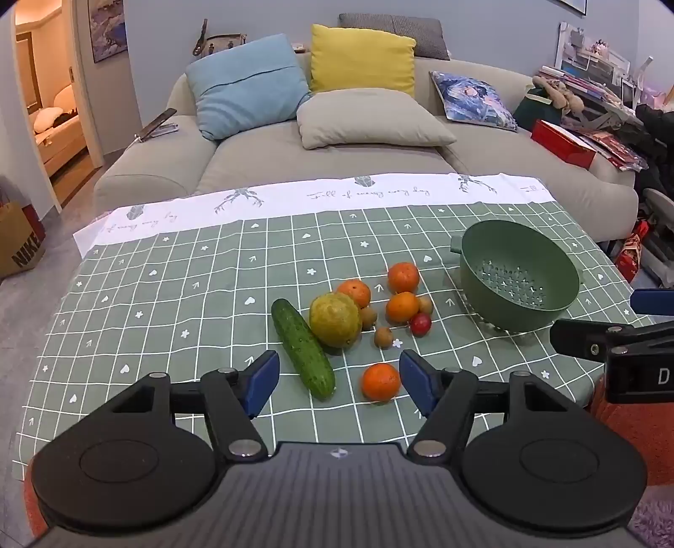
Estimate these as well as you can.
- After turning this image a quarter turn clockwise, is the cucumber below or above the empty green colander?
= above
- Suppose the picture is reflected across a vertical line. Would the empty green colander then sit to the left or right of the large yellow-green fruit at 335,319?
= left
